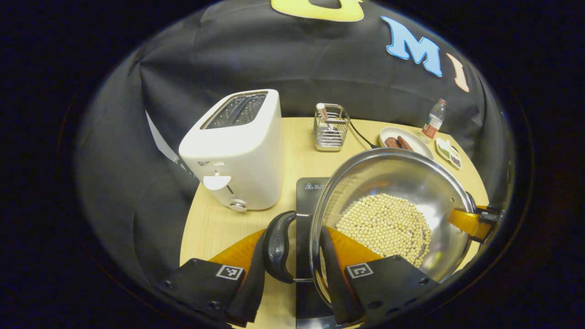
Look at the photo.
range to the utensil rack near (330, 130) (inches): 13.2
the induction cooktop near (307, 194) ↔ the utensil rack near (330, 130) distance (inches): 7.7
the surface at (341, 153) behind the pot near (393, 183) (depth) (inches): 6.5
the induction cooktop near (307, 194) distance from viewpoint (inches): 9.1
